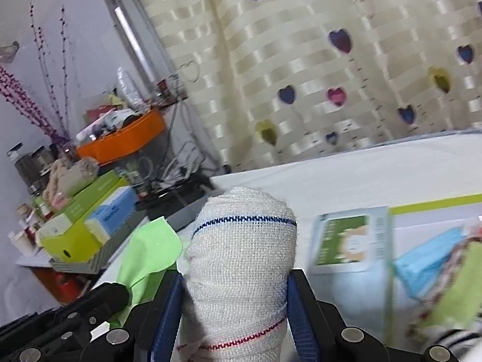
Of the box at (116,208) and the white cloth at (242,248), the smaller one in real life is the white cloth.
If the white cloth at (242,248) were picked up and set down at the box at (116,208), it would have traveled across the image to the left.
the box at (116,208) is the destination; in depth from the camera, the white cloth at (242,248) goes farther
